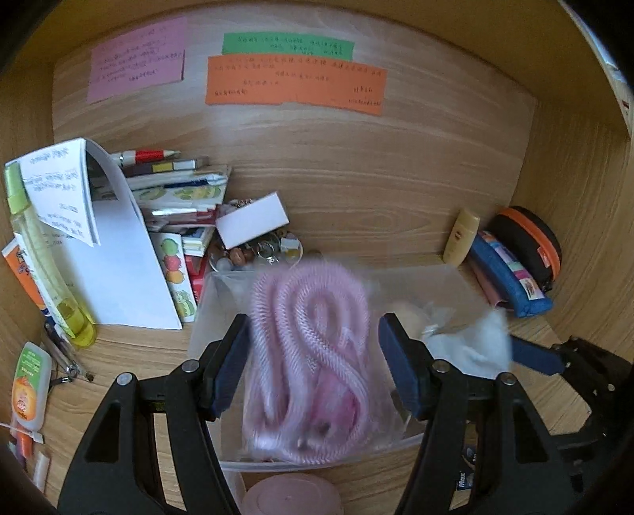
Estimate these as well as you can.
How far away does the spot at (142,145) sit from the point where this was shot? 9 inches
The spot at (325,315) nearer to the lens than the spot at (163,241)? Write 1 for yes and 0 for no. 1
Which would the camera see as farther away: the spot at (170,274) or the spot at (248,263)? the spot at (248,263)
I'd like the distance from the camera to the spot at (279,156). 11 inches
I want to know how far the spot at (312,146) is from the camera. 11 inches
